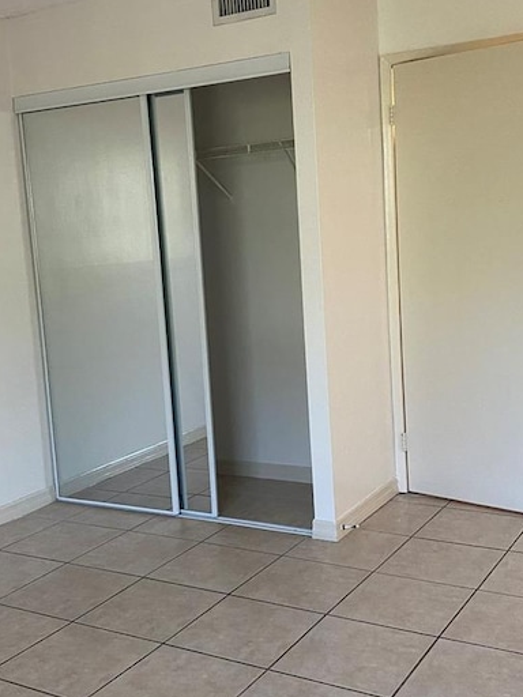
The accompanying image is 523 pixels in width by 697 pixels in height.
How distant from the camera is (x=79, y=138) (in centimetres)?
436

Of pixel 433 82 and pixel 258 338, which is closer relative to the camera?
pixel 433 82

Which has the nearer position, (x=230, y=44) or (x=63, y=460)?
(x=230, y=44)

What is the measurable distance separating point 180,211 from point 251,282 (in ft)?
2.68

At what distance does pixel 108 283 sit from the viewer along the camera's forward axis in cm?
447

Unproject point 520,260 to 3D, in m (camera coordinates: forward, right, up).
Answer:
(3.90, 1.17, 0.40)

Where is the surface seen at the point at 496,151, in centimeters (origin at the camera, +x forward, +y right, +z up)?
(390, 106, 89)

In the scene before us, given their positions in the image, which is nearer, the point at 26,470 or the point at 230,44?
the point at 230,44

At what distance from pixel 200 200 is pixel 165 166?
2.04ft

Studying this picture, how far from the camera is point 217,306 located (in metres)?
4.97

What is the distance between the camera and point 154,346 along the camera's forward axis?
14.2ft

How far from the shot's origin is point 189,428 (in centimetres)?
430

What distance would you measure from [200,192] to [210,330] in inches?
31.3

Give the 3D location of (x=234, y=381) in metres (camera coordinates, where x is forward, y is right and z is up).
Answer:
(4.99, -0.16, -0.19)

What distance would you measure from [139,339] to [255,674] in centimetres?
205

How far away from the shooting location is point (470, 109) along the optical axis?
3.94m

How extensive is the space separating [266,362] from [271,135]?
4.10 ft

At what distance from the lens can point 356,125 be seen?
158 inches

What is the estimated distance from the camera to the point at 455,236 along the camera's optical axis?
161 inches

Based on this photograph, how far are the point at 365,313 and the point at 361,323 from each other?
66 millimetres

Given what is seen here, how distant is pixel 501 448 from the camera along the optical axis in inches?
161
